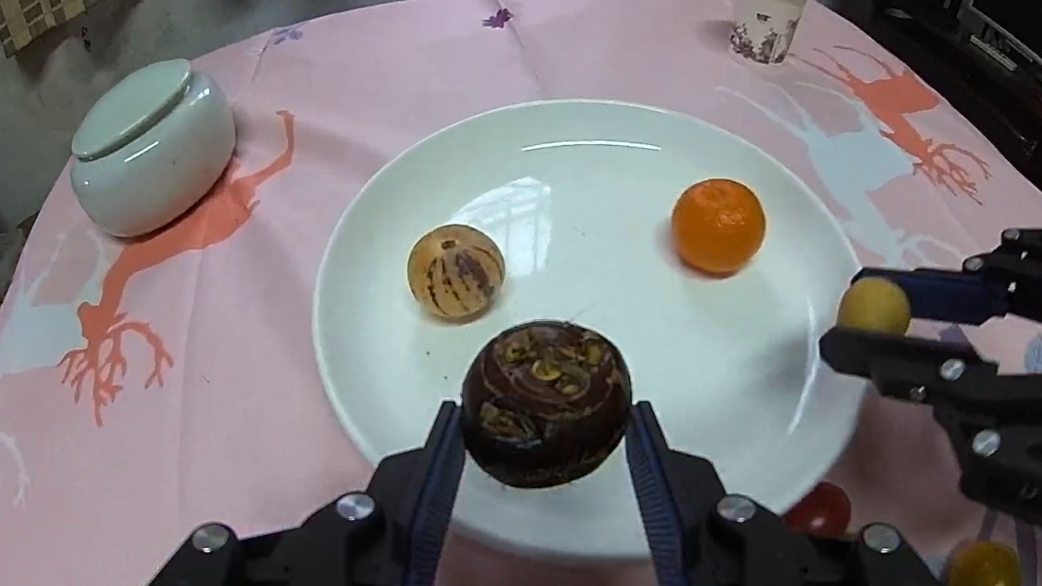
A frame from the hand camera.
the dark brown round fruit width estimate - 4 cm
